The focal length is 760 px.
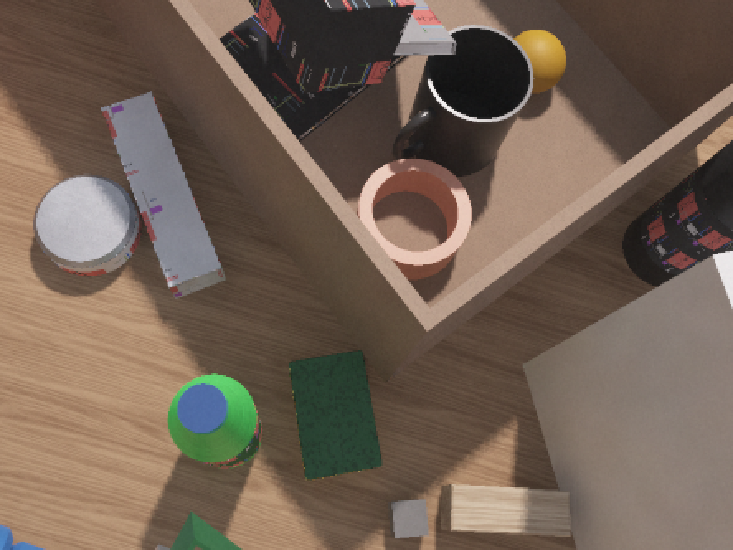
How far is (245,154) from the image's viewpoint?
59.6 cm

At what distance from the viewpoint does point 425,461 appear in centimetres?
65.7

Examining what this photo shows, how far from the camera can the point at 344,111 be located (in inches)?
29.09

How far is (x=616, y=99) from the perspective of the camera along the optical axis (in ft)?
2.528

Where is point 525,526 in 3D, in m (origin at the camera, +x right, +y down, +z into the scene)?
(0.126, 0.199, 0.605)

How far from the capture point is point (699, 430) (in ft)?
1.377

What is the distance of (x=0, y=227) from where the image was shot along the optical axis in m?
0.680

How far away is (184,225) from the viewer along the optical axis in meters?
0.655

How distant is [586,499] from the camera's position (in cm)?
60.2
